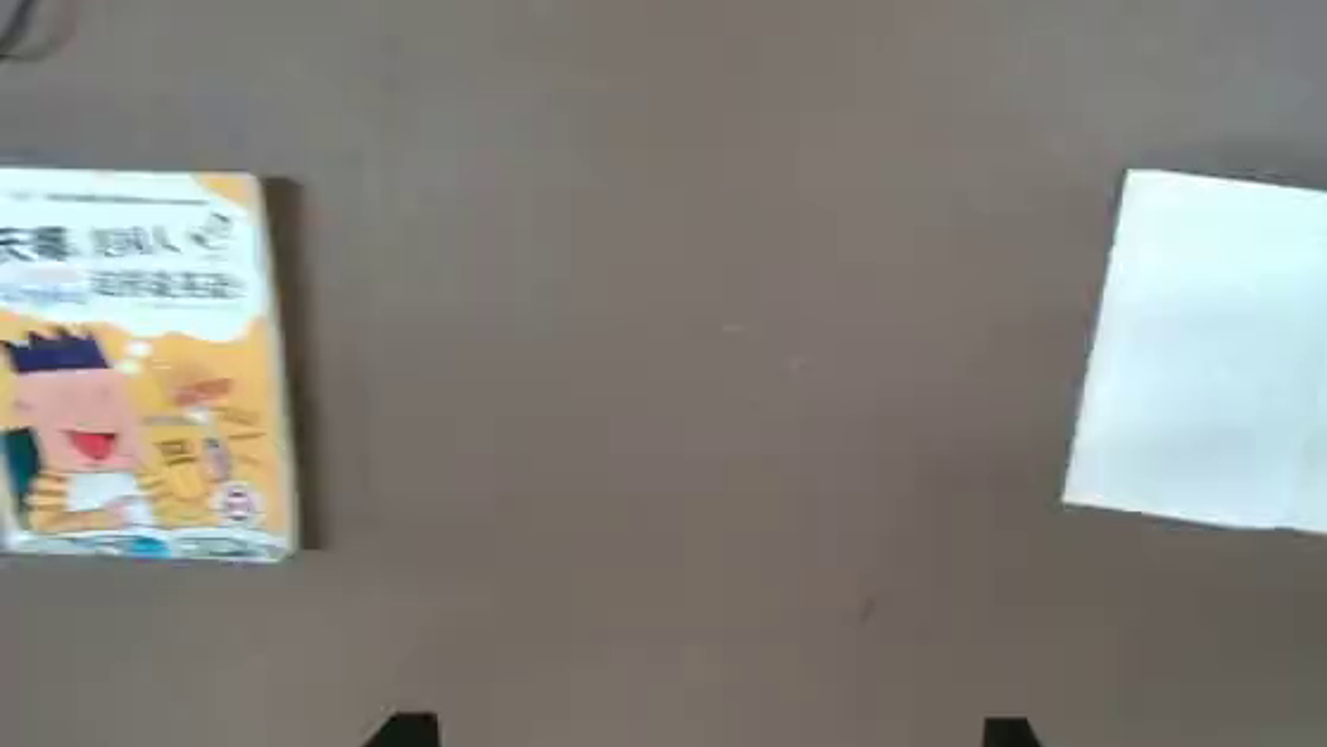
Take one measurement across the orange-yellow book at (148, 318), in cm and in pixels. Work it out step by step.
Physical size ~ 23.2 cm
Edge pixels: (148, 174), (148, 555)
Apparent size = 555 - 174 = 381 px
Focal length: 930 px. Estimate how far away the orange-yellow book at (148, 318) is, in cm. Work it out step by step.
Depth = focal length * physical size / apparent size = 930 * 23.2 / 381 = 56.6 cm
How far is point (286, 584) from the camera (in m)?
0.60
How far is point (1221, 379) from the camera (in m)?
0.57
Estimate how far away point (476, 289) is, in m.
0.56
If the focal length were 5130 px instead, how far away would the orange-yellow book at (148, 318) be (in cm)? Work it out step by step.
Depth = focal length * physical size / apparent size = 5130 * 23.2 / 381 = 312.4 cm
